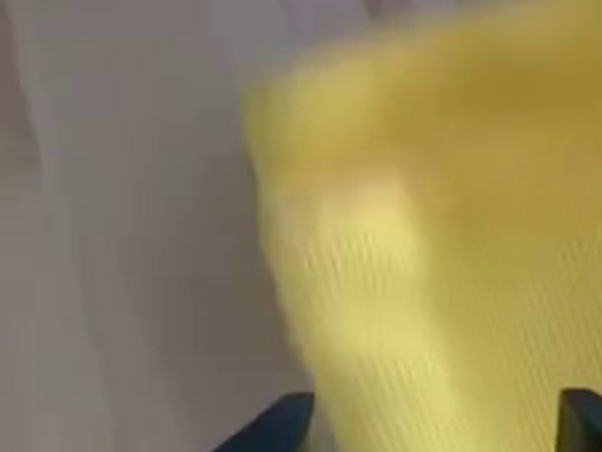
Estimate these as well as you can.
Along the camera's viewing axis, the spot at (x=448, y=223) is 18 centimeters out.
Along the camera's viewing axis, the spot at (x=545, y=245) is 18 centimeters out.
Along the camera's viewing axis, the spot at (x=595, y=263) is 17 centimeters out.
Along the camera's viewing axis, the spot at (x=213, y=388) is 20 centimeters out.
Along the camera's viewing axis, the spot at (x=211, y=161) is 19 centimeters out.
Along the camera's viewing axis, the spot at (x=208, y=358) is 20 centimeters out.
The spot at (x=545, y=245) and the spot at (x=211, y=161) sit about 8 centimeters from each other.
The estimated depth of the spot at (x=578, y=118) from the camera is 18 centimeters.
